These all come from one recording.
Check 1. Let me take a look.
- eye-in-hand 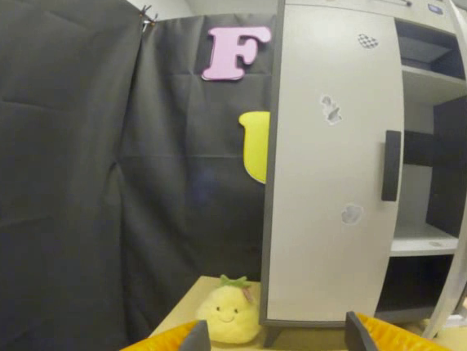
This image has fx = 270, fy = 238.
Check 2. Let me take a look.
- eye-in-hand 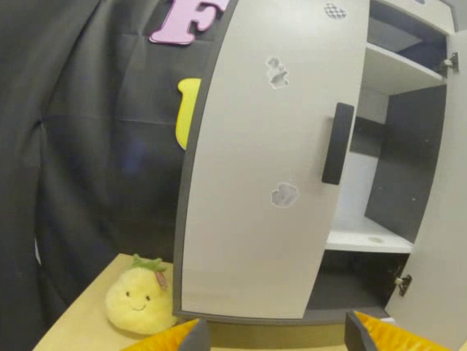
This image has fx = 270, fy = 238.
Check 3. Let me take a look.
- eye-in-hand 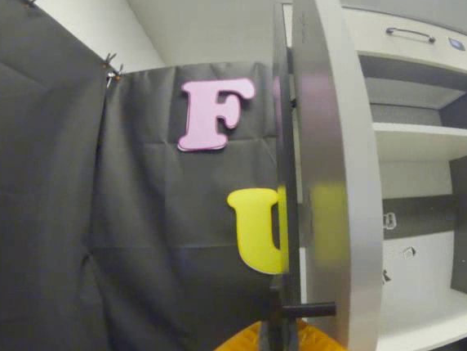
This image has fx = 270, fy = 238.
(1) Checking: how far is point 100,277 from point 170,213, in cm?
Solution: ~33.3 centimeters
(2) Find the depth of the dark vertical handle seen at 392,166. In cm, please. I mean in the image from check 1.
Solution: ~43.3 centimeters
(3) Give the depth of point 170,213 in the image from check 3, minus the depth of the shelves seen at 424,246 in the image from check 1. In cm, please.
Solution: 22.4 centimeters
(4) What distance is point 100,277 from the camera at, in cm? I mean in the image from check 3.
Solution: ~67.7 centimeters
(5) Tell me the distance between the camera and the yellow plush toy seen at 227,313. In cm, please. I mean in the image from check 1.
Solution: ~62.1 centimeters
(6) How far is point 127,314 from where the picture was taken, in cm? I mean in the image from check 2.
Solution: ~50.9 centimeters
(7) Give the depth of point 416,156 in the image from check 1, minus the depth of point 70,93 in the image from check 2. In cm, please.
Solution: -14.2 centimeters
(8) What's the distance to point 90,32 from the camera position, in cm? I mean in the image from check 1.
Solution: ~77.4 centimeters
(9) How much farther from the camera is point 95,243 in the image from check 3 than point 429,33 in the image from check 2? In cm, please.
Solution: 26.4 centimeters
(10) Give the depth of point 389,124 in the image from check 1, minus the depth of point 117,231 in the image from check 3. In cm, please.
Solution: -23.9 centimeters
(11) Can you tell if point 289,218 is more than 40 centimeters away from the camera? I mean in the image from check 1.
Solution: Yes
